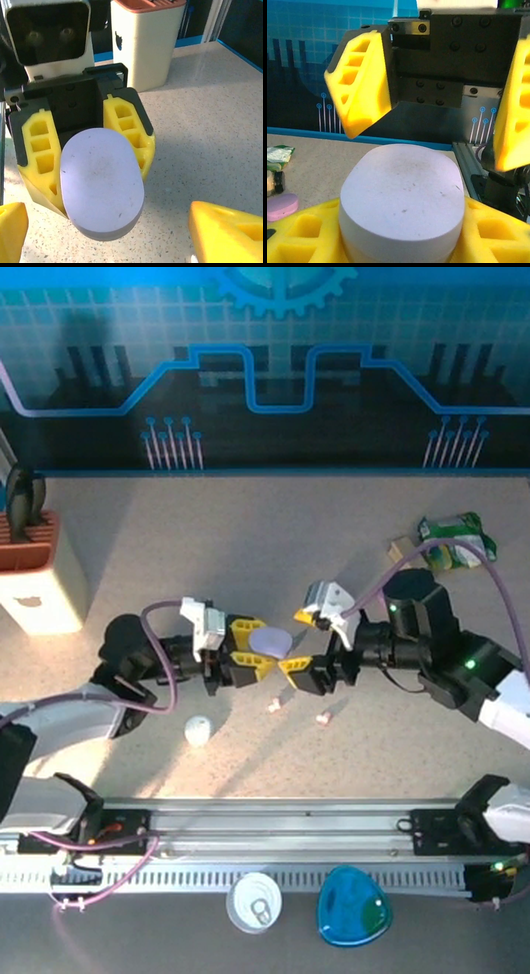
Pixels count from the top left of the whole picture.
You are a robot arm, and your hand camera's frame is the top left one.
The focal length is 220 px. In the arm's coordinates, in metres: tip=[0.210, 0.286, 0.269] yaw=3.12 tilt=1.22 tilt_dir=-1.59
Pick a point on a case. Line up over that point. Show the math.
Case: at (101, 181)
Going straight down, the gripper lands at: (107, 215)
Gap right in the picture ≈ -0.003 m
Gap up in the picture ≈ 0.015 m
Picture right, in the arm's axes = (cos(yaw), sin(yaw)) = (cos(3.12), sin(3.12)) = (-1.000, 0.022)
Picture up, in the arm's axes = (-sin(yaw), cos(yaw)) = (-0.022, -1.000)
Move = gap right × picture right + gap up × picture up = -0.003 × (-1.000, 0.022) + 0.015 × (-0.022, -1.000) = (0.003, -0.015) m
New position = tip + move = (0.210, 0.286) + (0.003, -0.015) = (0.213, 0.271) m
Distance to move = √(0.003² + (-0.015)²) = 0.015 m
Lined up to begin with (within 0.02 m)? 0.015 < 0.02, so yes
